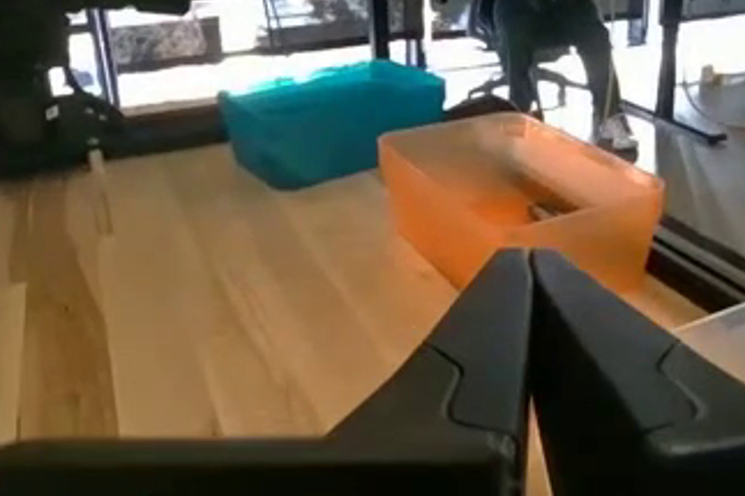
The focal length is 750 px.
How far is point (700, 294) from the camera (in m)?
0.452
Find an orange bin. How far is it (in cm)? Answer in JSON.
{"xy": [499, 183], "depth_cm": 60.6}
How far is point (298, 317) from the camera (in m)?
0.446
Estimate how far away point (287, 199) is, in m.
0.613
